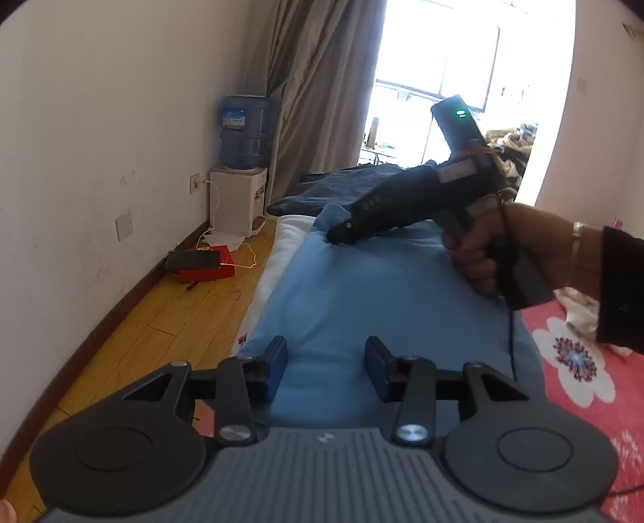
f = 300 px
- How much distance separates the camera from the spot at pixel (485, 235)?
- 21.8 cm
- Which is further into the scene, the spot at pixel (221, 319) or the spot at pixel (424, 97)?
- the spot at pixel (424, 97)
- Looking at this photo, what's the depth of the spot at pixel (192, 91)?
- 103.0 cm
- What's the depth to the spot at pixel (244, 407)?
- 6.9 cm
